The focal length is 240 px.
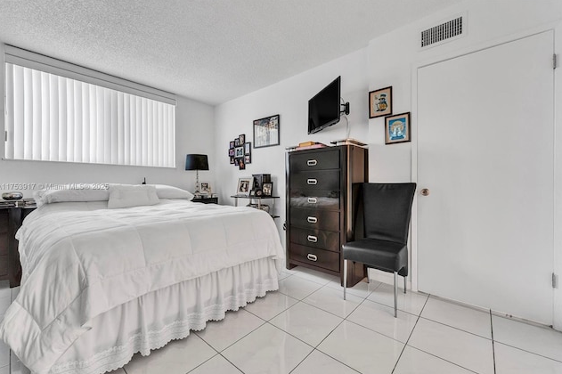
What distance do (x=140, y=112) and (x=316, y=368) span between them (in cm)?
403

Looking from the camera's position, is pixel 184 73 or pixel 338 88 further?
pixel 184 73

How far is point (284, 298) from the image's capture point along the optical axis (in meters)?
2.18

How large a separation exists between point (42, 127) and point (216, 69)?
222 cm

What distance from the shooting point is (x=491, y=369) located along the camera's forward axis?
1327 millimetres

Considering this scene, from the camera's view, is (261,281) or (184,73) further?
(184,73)

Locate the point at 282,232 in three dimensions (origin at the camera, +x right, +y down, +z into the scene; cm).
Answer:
(3, 69, 365)

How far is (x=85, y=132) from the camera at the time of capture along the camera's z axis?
10.5 feet

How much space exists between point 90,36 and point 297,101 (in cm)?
242

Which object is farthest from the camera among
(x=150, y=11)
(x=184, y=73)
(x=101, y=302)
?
(x=184, y=73)

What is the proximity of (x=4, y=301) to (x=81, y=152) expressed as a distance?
5.98 feet

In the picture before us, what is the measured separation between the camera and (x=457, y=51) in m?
2.11

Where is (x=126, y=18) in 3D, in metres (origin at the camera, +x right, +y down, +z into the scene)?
(-1.43, -1.55, 2.22)

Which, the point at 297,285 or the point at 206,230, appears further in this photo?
the point at 297,285

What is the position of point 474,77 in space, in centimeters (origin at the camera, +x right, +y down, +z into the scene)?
(162, -92, 203)

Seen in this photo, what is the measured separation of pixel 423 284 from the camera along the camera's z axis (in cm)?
229

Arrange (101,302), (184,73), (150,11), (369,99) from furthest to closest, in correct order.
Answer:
1. (184,73)
2. (369,99)
3. (150,11)
4. (101,302)

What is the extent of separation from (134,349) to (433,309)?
2182 mm

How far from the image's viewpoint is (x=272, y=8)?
7.01ft

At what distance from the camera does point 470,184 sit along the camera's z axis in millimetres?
2048

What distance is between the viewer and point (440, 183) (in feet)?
7.21

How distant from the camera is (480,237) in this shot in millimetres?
2011

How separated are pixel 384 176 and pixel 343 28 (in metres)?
1.56
